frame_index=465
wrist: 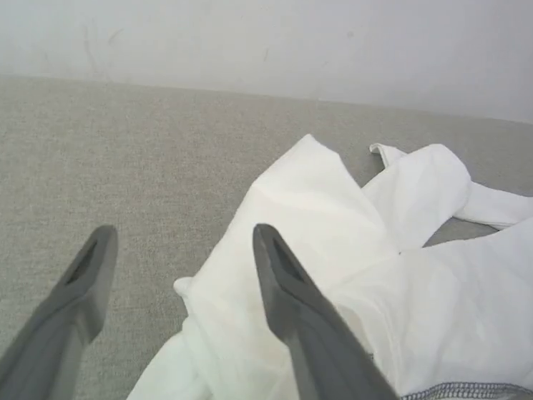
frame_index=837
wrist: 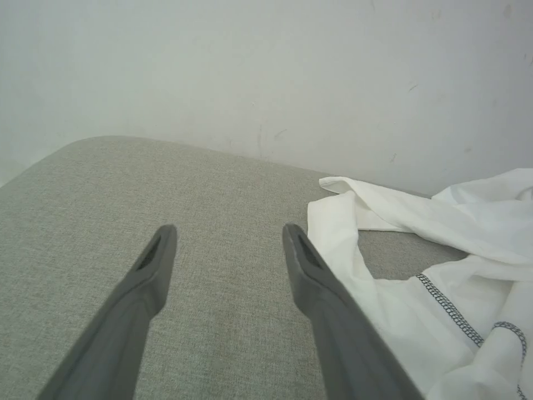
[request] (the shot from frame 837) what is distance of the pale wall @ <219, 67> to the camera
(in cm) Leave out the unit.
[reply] 47.8
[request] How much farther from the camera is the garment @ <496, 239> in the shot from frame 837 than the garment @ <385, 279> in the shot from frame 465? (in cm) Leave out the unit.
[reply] 9.6
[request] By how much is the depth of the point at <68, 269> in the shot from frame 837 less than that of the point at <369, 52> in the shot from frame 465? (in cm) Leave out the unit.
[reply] 41.8
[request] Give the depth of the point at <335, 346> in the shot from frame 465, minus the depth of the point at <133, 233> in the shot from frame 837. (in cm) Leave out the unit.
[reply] -16.3
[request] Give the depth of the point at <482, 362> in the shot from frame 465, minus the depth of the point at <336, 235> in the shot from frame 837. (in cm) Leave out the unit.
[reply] -3.9
